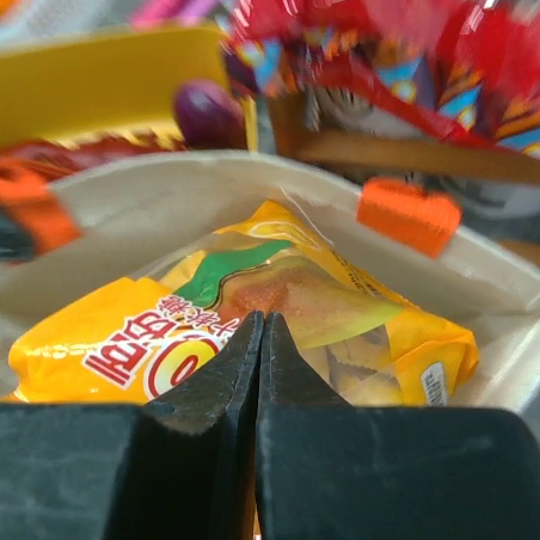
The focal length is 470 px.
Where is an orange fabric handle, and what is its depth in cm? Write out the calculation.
Pixel: (422, 220)
Endpoints: (363, 191), (453, 232)
Size in pixels = √((453 − 363)² + (232 − 191)²) = 99 px
Actual size ≈ 3.9 cm
Depth = focal length × actual size ÷ size in pixels = 470 × 3.9 ÷ 99 = 18.5 cm
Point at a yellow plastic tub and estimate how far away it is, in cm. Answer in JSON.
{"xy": [114, 83], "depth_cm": 44.7}
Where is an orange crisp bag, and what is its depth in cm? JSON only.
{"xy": [135, 337], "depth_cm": 15.2}
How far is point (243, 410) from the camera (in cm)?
7.6
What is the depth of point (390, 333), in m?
0.176
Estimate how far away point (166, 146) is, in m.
0.483
